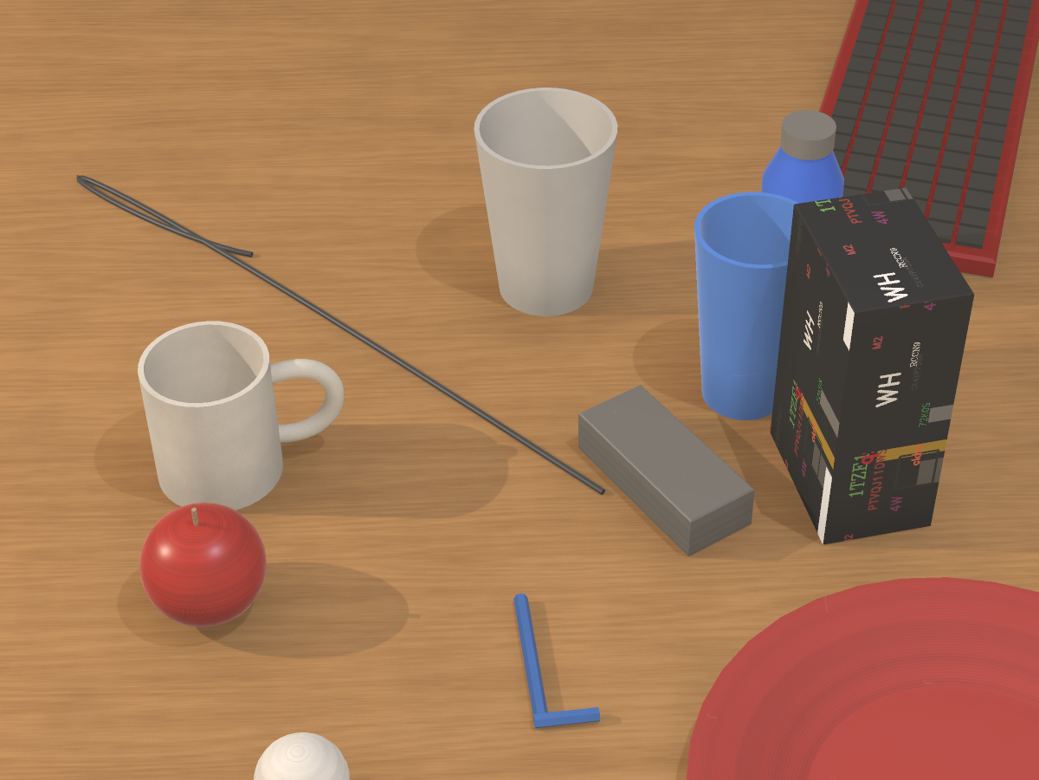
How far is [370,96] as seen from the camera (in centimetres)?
130.9

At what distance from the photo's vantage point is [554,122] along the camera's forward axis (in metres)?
1.12

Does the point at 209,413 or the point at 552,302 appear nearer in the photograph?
the point at 209,413

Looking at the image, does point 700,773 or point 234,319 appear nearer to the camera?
point 700,773

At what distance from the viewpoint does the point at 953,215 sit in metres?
1.17

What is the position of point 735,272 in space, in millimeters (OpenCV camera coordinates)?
(111, -60, 985)

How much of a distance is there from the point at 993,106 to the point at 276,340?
1.642ft

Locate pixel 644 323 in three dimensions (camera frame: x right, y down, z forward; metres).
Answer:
(0.073, -0.039, 1.126)

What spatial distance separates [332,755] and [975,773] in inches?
11.56

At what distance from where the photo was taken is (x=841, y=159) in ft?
4.00

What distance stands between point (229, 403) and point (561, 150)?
0.904 feet

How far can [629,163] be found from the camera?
1.25 m

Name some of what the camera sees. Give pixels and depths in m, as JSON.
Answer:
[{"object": "mug", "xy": [229, 430], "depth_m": 0.978}]

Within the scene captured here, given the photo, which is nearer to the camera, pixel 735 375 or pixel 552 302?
pixel 735 375

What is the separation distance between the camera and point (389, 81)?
52.08 inches

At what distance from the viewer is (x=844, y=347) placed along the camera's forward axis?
0.91 metres

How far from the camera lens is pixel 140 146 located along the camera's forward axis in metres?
1.27

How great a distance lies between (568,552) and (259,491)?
0.17 meters
